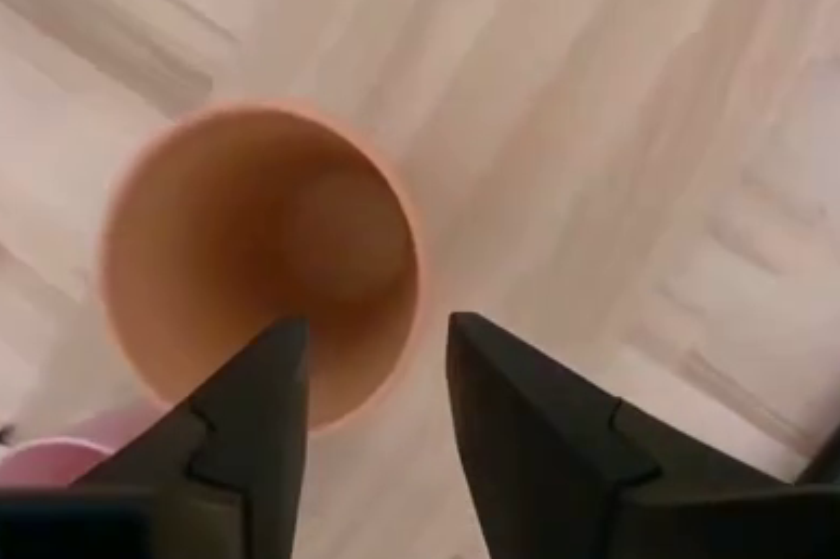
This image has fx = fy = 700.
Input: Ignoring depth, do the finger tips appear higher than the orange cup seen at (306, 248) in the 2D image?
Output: no
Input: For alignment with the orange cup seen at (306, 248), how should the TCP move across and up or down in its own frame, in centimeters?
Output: left 1.7 cm / down 5.8 cm
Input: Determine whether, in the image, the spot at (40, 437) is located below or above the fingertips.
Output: below
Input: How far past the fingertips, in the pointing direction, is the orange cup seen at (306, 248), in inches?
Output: 6.8 in
